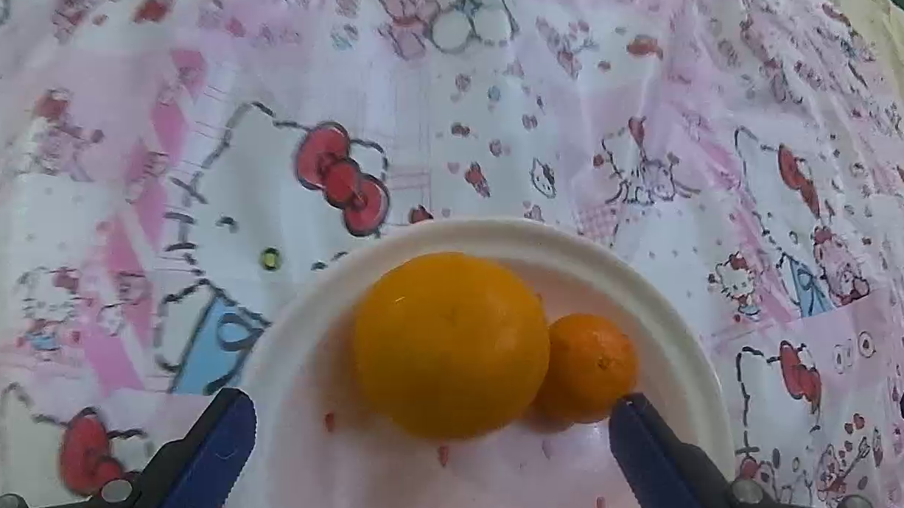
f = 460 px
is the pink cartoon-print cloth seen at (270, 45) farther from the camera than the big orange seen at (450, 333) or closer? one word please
Farther.
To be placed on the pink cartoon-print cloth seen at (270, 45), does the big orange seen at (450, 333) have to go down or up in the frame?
Up.
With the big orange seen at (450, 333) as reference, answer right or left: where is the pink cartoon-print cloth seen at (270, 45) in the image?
Left.
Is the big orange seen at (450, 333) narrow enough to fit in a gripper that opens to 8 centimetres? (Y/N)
Y.
